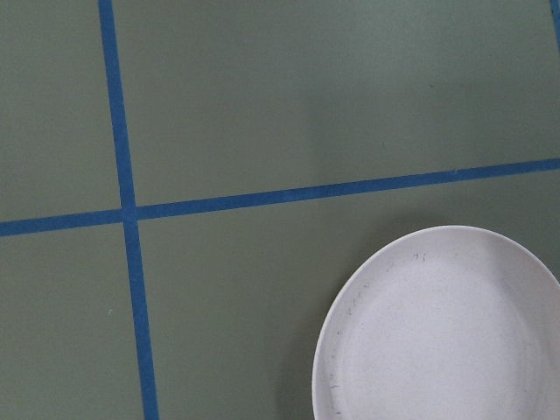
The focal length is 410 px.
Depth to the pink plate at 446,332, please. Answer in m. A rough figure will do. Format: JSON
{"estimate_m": 0.33}
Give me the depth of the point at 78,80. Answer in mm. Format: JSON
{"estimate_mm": 297}
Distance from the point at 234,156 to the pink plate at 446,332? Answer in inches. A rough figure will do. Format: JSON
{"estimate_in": 9}
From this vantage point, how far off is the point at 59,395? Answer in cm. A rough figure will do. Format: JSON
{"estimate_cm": 28}
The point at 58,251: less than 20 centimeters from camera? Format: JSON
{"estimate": false}
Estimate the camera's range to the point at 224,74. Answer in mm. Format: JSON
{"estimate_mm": 318}
